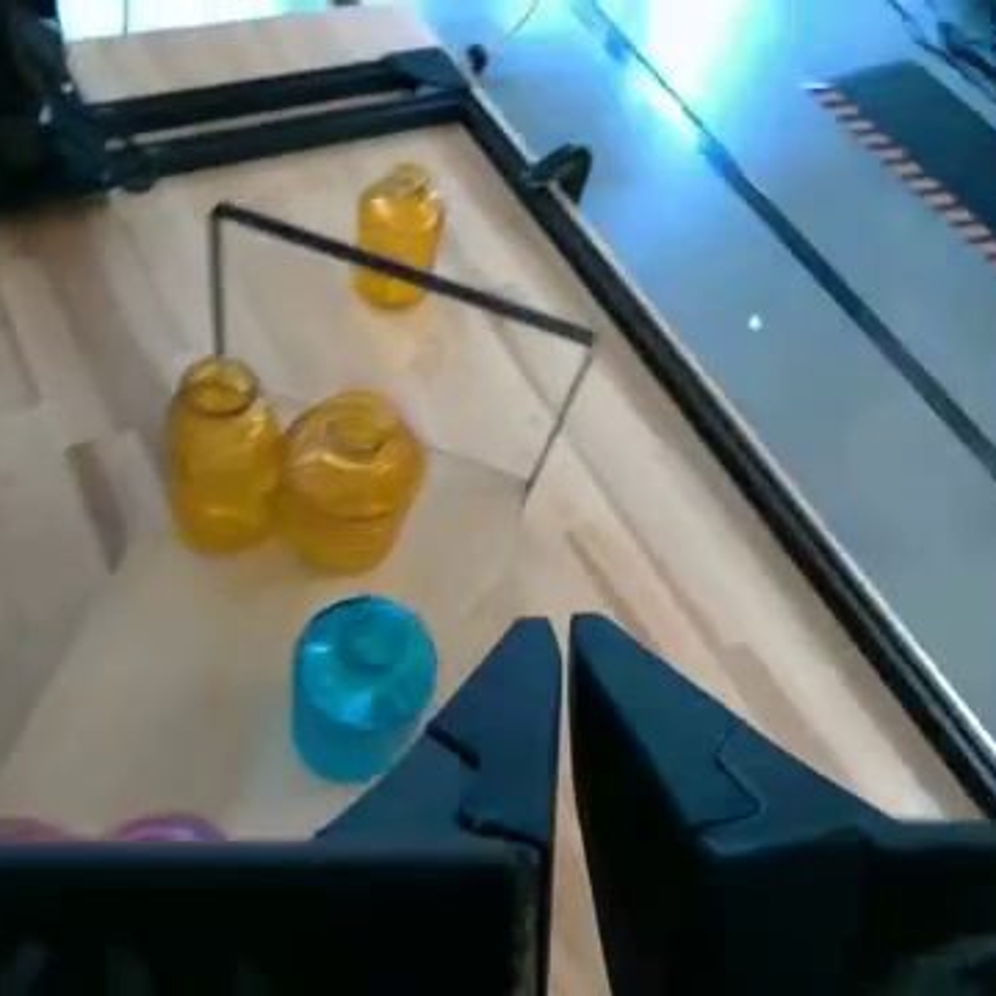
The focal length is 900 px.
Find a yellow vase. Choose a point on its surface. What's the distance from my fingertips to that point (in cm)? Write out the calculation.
Where the fingertips would meet: pixel (564, 649), depth ~ 10.9 cm
Yellow vase: pixel (358, 460), depth ~ 42.8 cm
Ahead = object depth - fingertip depth = 42.8 - 10.9 = 31.9 cm
Right of the fingertips ~ -6.7 cm
Down from the fingertips ~ -3.6 cm
Total distance = sqrt(ahead**2 + right**2 + down**2) = sqrt(31.9**2 + (-6.7)**2 + (-3.6)**2) = 32.8 cm
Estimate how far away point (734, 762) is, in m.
0.07
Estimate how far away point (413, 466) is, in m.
0.45
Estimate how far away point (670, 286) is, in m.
2.04
